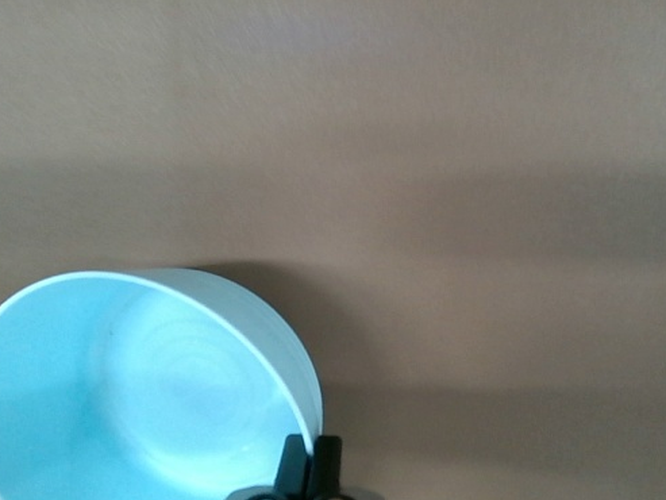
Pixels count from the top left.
| line length the light blue bowl seen at (131, 397) to the spot at pixel (519, 214) | 16 cm |
| 3D distance between the spot at pixel (488, 214) and the spot at pixel (235, 14) | 11 cm |
| the spot at pixel (427, 352) camera distance | 19 cm |
| the spot at pixel (427, 352)–the spot at pixel (337, 327) distance | 3 cm |
| viewer distance to the spot at pixel (612, 169) | 17 cm |
| the spot at pixel (519, 214) z-depth | 17 cm |
| spatial distance the spot at pixel (651, 442) to the spot at pixel (612, 169) | 10 cm |
| the light blue bowl seen at (131, 397) observed depth | 20 cm |
